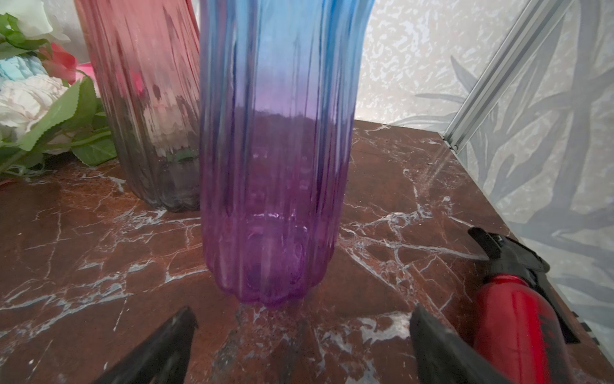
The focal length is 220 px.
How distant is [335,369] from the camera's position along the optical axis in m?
0.151

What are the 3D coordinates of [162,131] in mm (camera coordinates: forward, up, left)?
(162, 44, 102)

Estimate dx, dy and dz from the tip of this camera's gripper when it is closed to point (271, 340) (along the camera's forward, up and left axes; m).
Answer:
(0.063, -0.049, 0.019)

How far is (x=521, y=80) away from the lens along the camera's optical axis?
34.7 centimetres

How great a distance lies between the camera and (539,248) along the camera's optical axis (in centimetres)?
30.0

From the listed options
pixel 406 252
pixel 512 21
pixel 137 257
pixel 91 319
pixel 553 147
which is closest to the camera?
pixel 91 319

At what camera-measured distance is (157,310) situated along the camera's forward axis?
160mm

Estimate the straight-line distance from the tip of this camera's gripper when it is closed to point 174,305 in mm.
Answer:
119

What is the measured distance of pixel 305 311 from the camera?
173 mm

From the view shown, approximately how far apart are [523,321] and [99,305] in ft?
0.986

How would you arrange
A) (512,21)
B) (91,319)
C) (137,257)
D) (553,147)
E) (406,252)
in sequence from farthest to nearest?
1. (512,21)
2. (553,147)
3. (406,252)
4. (137,257)
5. (91,319)

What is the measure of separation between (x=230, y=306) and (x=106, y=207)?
0.157 metres

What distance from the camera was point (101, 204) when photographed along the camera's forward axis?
0.697 ft

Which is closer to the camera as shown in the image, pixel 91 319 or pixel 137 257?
pixel 91 319

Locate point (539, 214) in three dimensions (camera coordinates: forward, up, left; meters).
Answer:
(0.305, -0.027, -0.340)

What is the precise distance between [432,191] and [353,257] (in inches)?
6.65

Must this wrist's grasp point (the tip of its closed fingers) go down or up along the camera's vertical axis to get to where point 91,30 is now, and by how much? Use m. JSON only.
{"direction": "up", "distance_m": 0.141}

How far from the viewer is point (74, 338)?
0.468ft

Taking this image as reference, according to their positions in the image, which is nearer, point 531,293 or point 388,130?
point 531,293

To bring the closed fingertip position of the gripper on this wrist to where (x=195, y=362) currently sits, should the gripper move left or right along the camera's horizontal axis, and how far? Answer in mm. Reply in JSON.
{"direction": "left", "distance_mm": 67}

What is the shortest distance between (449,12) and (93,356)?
1.810 ft

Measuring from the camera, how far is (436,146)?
38.2 centimetres

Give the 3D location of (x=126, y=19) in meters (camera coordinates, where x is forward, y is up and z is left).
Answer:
(0.123, 0.093, 0.098)

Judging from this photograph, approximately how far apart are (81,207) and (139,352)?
8.40 inches

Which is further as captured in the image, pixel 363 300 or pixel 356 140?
pixel 356 140

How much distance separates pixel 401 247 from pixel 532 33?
38.2 cm

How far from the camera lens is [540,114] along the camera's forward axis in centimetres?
31.8
